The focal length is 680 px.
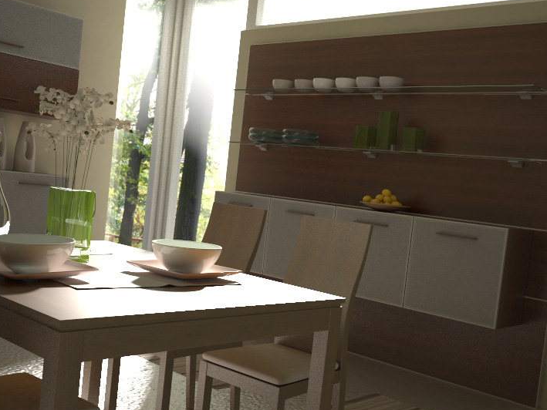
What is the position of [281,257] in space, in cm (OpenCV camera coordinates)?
(6, 37, 488)

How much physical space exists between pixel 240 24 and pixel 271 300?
4.45 meters

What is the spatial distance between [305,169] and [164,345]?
11.8ft

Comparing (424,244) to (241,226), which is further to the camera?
(424,244)

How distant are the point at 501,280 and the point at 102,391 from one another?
2.20 meters

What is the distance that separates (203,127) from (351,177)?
6.34ft

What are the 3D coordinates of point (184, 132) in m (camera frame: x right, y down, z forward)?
(-0.83, -0.68, 6.53)

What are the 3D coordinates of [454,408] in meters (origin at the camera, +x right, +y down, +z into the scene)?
(1.01, 1.14, 3.72)

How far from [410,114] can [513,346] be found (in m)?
1.66

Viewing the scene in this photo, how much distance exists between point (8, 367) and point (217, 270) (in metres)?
1.94

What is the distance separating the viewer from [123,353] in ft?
5.34

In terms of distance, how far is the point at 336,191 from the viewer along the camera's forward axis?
500cm

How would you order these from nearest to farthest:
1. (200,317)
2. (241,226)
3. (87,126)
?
(200,317)
(87,126)
(241,226)

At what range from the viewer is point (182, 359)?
13.8ft

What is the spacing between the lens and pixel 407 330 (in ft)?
14.8

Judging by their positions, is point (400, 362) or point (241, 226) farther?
point (400, 362)

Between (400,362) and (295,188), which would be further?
(295,188)

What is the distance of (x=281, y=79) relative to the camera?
16.9 feet

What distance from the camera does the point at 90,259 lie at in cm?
251

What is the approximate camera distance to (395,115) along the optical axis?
4.49 meters

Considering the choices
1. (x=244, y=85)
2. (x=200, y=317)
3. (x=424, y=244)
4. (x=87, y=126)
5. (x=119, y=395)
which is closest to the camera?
(x=200, y=317)

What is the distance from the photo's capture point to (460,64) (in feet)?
14.3

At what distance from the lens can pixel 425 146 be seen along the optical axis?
4.50 m
